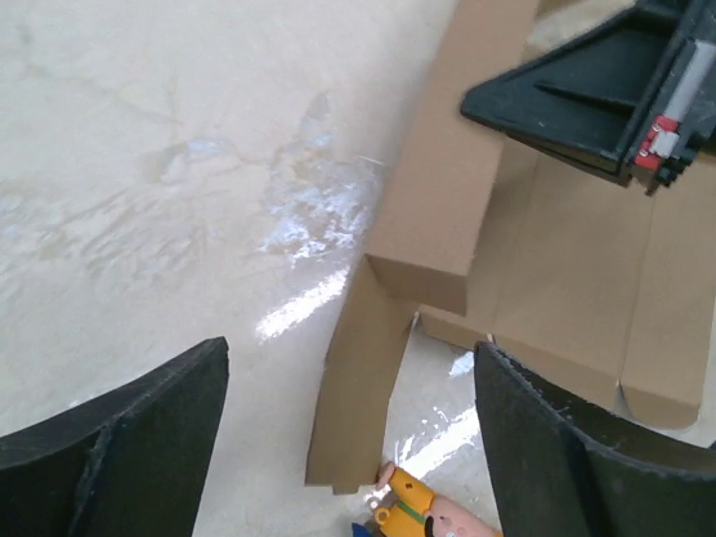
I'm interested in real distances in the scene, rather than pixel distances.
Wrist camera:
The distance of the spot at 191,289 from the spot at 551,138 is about twenty-one centimetres.
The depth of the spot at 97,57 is thirty-three centimetres.
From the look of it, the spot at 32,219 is thirty centimetres from the camera.
